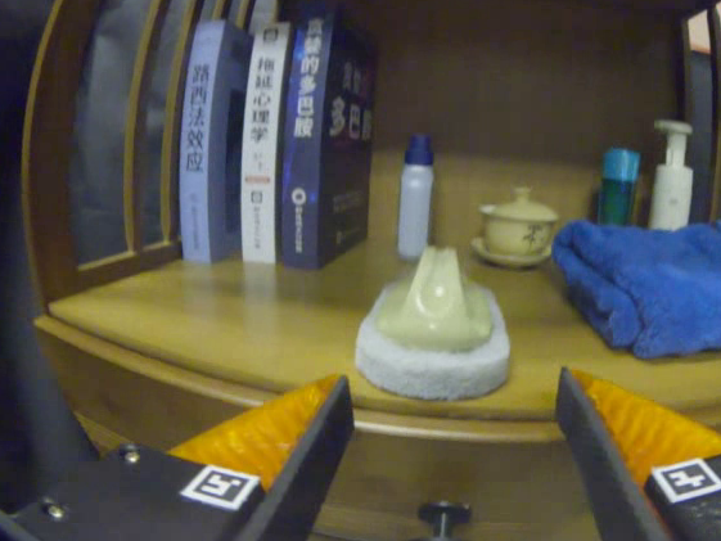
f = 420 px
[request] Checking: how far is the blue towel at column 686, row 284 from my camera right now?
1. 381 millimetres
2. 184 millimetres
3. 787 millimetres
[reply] 2.
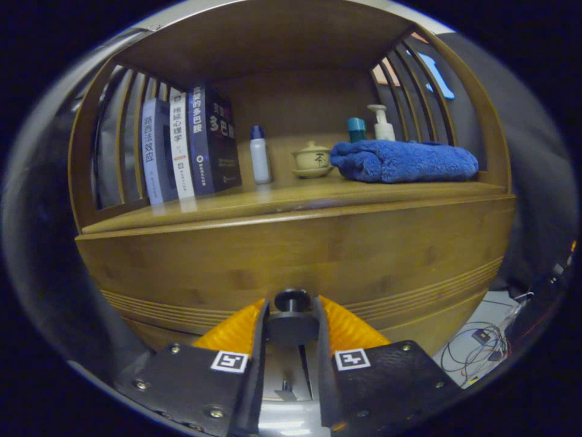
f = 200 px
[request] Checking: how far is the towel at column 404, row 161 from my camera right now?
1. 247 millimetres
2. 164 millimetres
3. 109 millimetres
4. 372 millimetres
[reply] 2.
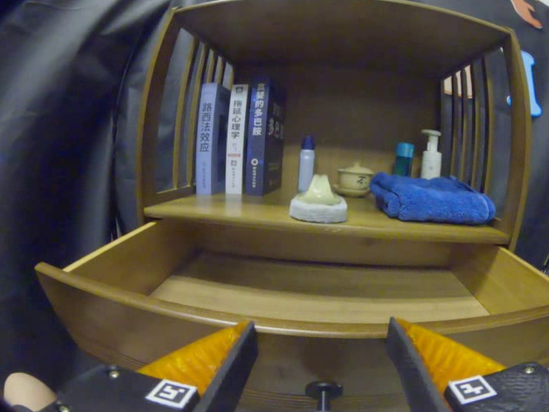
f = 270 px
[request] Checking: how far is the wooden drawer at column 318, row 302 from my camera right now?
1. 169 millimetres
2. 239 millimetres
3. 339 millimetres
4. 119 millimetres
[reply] 3.
